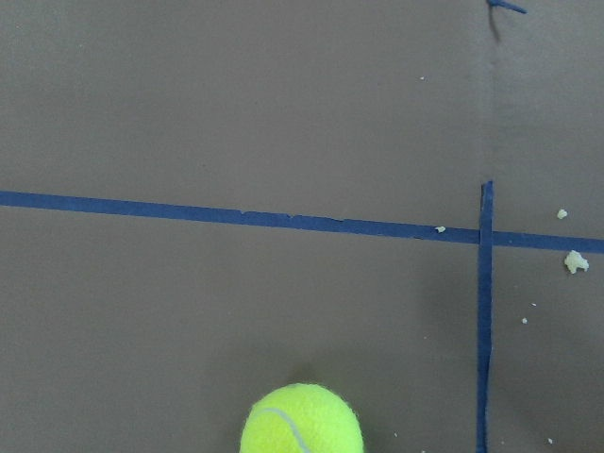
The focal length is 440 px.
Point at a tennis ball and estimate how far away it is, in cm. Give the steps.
Position in the image: (300, 417)
Edge pixels: (247, 418), (356, 418)
Size in the image = 356 − 247 = 109 px
Real size ≈ 6.2 cm
Distance from the camera = focal length × real size / size in the image = 440 × 6.2 / 109 = 25.0 cm
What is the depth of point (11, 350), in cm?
28.7
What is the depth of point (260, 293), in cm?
29.5
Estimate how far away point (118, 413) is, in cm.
28.4
